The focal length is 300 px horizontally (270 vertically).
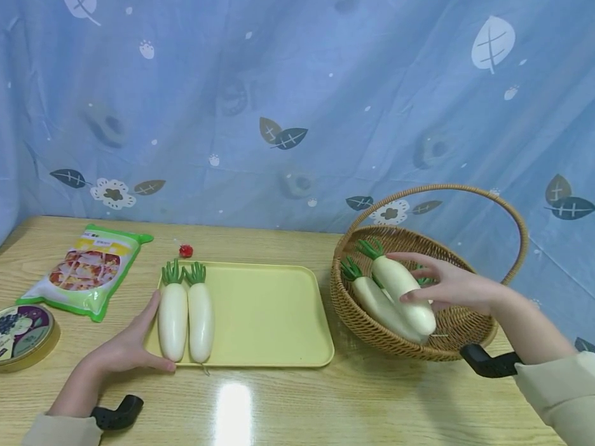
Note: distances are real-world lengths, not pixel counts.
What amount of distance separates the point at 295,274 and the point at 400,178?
0.315m

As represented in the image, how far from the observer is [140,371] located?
40.1 centimetres

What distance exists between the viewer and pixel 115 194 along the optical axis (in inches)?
22.71

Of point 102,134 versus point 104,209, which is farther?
point 104,209

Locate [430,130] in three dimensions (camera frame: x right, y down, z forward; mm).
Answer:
(246, -192, 600)

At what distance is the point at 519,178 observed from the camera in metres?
0.641

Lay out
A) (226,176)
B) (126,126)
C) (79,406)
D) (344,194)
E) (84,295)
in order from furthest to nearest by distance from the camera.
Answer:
(344,194) > (226,176) > (126,126) > (84,295) > (79,406)

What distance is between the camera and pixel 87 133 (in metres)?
0.483

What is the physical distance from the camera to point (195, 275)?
526 millimetres

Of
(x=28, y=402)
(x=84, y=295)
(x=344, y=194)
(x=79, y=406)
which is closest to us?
(x=79, y=406)

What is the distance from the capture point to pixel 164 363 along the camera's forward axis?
15.70 inches

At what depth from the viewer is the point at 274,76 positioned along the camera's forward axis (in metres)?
0.473

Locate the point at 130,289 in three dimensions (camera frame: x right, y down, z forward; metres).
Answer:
(-0.304, 0.135, 0.502)

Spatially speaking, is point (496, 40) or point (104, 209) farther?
point (104, 209)

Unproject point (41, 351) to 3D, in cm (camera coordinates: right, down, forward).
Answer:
(-37.1, 20.7, 37.9)

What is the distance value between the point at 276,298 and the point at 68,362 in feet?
1.125

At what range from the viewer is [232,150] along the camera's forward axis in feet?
1.808

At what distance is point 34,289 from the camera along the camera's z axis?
0.429m

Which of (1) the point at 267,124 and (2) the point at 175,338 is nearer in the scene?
(2) the point at 175,338

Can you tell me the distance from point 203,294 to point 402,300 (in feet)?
0.997

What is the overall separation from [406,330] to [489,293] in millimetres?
125

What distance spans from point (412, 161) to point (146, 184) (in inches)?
21.42

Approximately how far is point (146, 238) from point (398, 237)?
0.524 meters
